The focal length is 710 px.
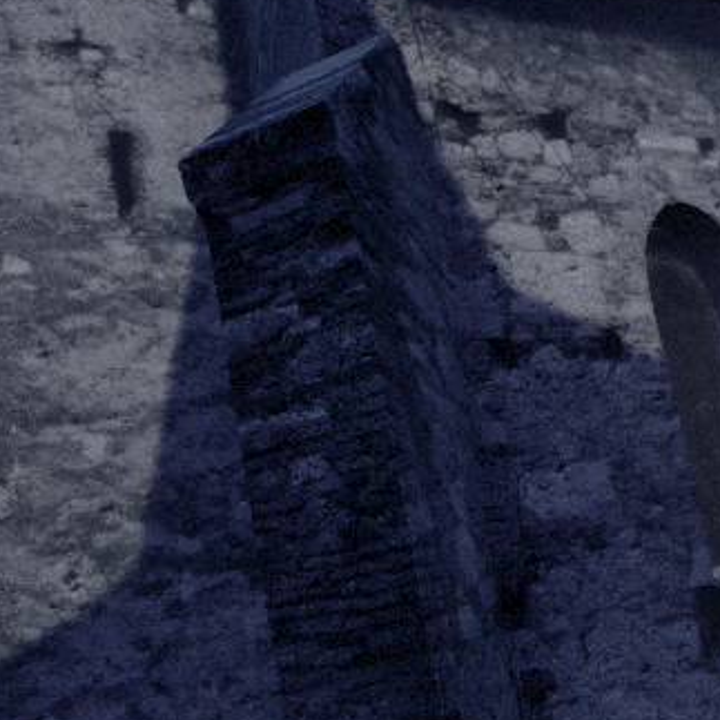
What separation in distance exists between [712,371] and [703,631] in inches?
79.4

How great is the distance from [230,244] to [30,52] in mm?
4738

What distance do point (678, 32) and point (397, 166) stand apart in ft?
10.7

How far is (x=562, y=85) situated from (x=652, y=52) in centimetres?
96

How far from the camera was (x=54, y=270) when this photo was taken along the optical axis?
624cm

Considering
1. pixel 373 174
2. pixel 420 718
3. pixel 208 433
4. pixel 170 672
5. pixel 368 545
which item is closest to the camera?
pixel 420 718

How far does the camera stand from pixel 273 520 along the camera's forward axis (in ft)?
8.94

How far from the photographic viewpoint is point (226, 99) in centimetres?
731

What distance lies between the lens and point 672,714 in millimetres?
3558

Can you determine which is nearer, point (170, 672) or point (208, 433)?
point (170, 672)

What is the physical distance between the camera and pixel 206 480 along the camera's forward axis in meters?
5.84

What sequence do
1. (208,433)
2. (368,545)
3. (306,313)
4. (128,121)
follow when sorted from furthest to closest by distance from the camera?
(128,121) > (208,433) > (306,313) > (368,545)

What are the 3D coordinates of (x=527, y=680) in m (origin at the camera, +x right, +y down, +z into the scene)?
(0.87, 1.69, 3.44)

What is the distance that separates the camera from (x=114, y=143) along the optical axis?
22.4 ft

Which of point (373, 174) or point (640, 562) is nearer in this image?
point (373, 174)

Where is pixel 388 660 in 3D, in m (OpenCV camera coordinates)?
(0.09, 1.05, 2.36)

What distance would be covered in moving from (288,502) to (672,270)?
3.79m

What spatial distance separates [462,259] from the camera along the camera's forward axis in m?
4.34

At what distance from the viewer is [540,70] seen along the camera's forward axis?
16.7ft

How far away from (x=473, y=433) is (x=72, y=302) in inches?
146

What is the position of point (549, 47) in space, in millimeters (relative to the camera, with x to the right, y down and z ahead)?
(1318, -2052, 5176)

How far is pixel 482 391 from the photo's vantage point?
404 centimetres

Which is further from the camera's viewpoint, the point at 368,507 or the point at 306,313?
the point at 306,313
